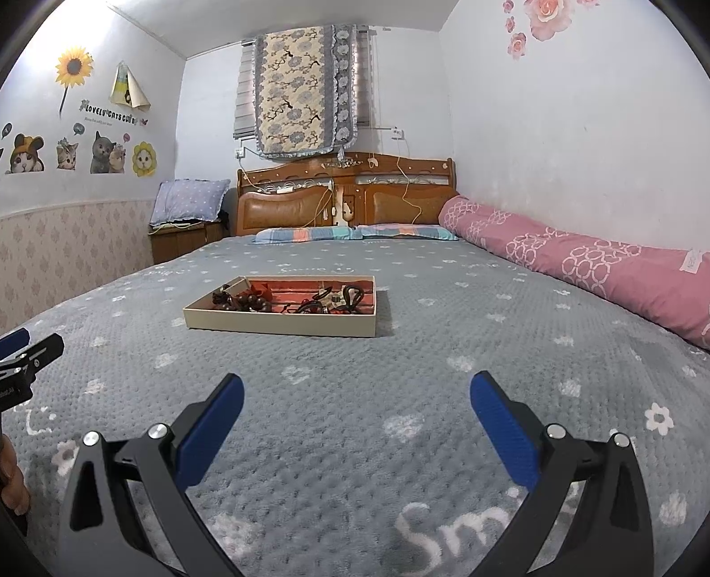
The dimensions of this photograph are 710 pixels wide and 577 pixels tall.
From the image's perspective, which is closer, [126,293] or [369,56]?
[126,293]

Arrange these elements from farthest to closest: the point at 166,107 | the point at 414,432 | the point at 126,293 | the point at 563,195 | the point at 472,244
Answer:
1. the point at 166,107
2. the point at 472,244
3. the point at 563,195
4. the point at 126,293
5. the point at 414,432

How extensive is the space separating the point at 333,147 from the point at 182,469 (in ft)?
7.161

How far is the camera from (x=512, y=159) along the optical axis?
3.972ft

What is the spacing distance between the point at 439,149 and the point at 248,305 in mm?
2168

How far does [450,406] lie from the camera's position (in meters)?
0.236

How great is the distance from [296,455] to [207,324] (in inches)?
12.32

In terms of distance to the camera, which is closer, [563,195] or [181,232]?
[563,195]

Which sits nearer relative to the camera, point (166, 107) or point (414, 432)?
point (414, 432)

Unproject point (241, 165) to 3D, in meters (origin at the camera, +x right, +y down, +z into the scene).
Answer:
(-0.975, -1.060, 2.072)

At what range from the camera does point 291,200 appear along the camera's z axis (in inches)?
79.14

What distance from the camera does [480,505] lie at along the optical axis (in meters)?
0.124

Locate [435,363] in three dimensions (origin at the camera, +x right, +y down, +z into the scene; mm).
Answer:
(98, 92, 319)

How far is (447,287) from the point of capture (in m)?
0.630

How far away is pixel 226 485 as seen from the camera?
0.473ft

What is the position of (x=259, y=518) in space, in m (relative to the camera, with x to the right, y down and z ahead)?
(-0.061, 0.146, 0.122)

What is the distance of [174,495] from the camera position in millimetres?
39

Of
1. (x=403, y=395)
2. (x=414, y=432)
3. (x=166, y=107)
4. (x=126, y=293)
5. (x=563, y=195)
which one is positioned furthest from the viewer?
(x=166, y=107)

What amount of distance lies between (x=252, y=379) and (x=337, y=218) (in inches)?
72.82

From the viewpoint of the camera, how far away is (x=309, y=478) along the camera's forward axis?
0.531 ft

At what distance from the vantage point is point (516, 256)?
0.929 m

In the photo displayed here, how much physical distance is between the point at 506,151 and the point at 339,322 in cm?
148.9

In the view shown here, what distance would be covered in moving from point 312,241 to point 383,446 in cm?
152.0
